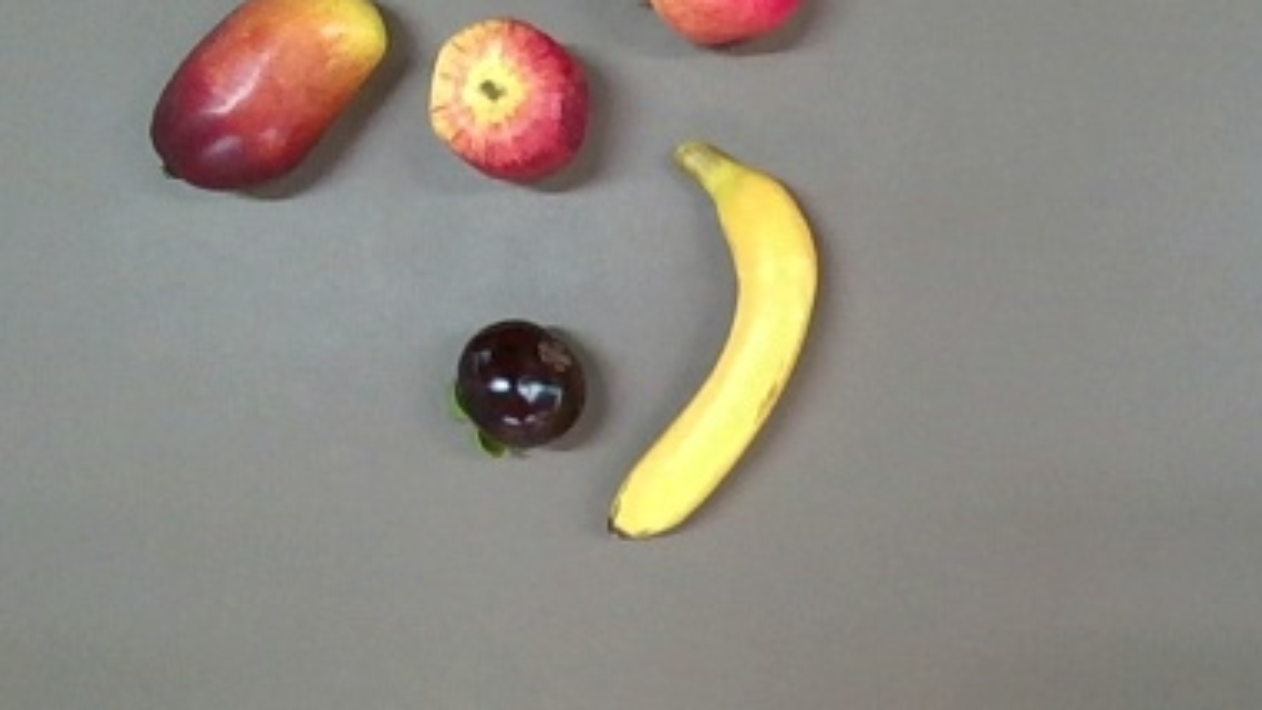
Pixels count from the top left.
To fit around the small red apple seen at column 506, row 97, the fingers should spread 6.9 cm.
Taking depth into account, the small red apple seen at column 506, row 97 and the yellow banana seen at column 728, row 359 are 15.1 cm apart.
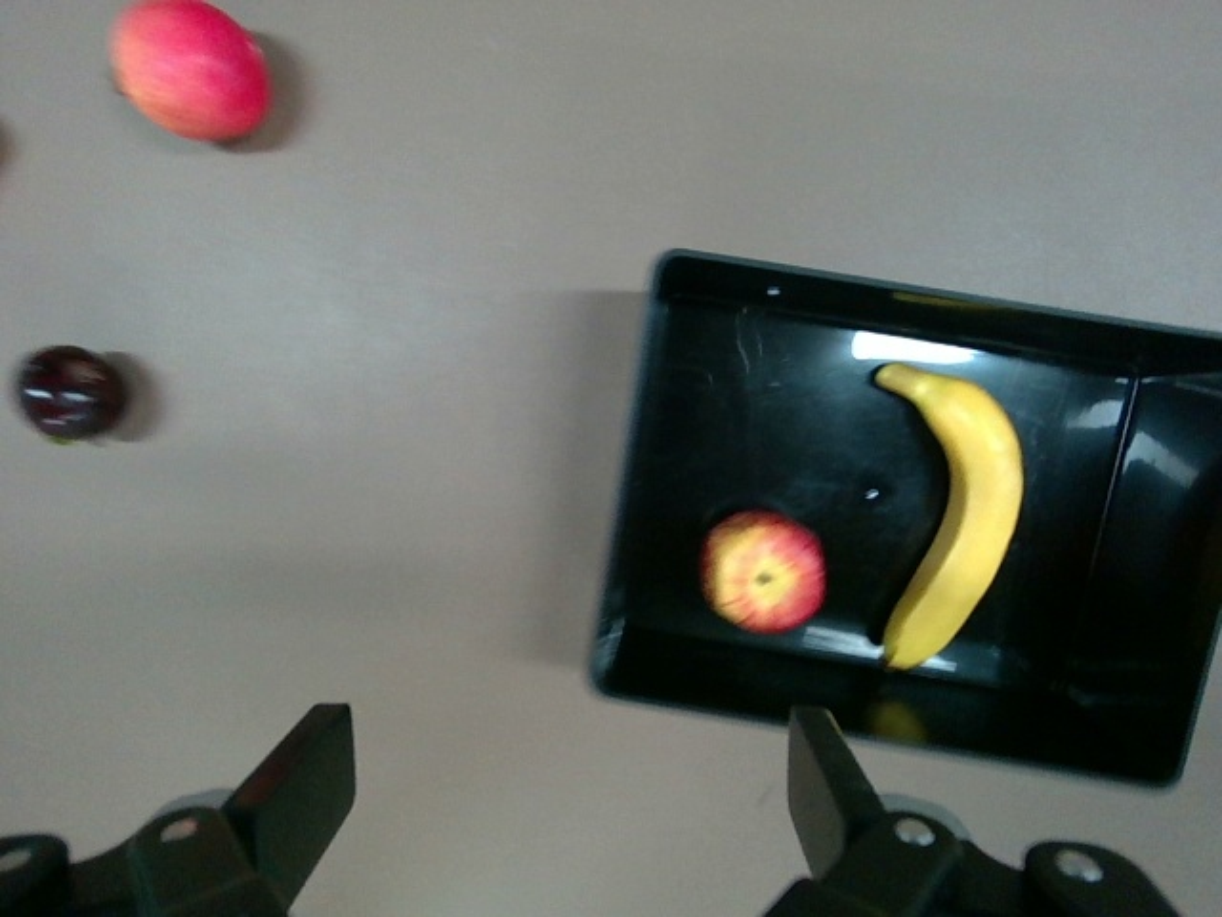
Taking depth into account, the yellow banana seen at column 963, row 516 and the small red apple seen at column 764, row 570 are 12.7 cm apart.
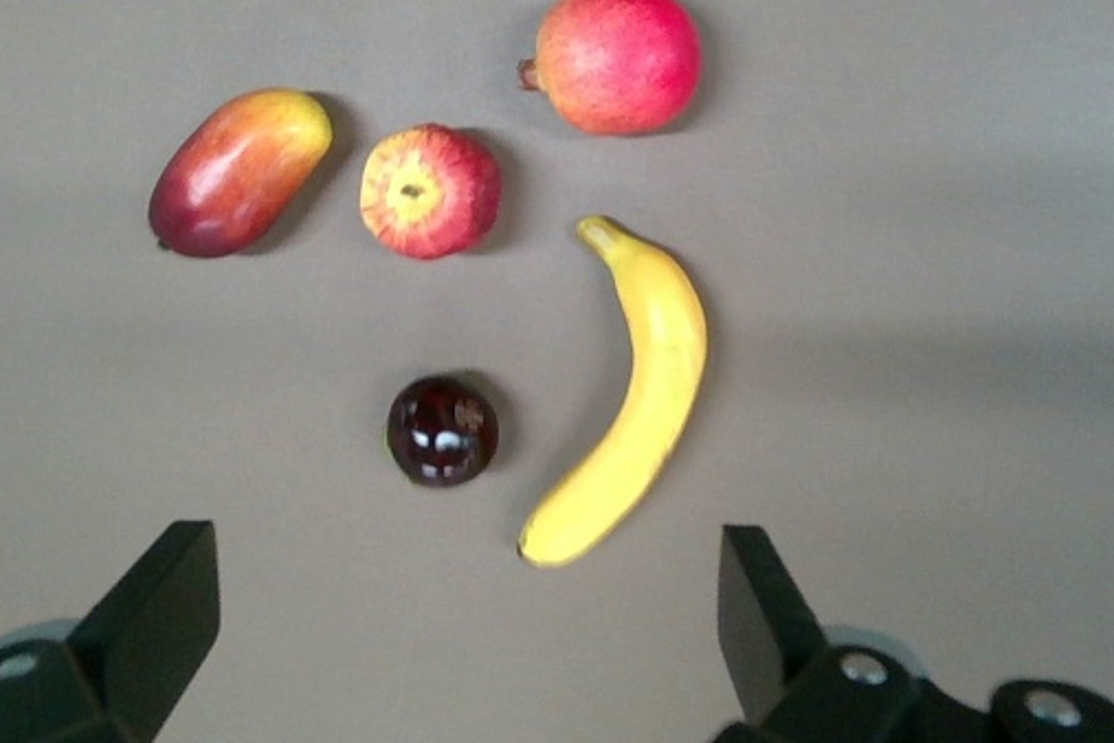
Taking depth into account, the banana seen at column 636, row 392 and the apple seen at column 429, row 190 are 14.5 cm apart.
